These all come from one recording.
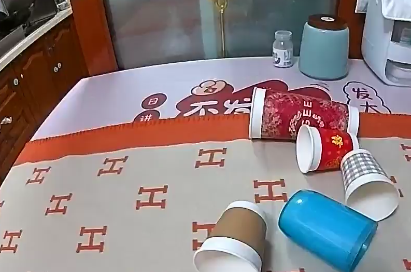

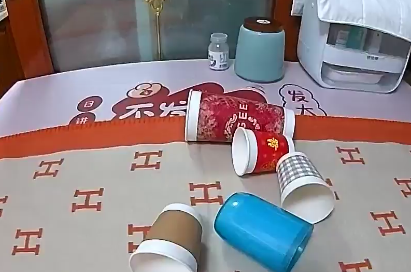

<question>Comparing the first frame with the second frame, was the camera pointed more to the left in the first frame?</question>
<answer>yes</answer>
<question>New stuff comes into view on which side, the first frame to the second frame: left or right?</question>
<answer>right</answer>
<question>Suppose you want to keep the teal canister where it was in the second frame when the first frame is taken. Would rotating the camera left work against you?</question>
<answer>yes</answer>
